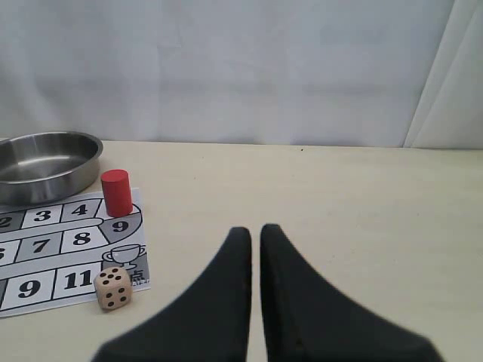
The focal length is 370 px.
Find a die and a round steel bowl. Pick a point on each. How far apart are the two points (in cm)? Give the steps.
Die: pixel (113, 288), depth ≈ 35.1 cm
Round steel bowl: pixel (45, 162), depth ≈ 62.7 cm
Difference in the image plane ≈ 23.9 cm
Depth difference = 62.7 - 35.1 = 27.6 cm
Total distance = √(difference in the image plane² + depth difference²) = √(23.9² + 27.6²) = 36.5 cm
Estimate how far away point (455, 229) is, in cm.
49.1
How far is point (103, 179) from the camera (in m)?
0.475
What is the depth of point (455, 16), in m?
0.603
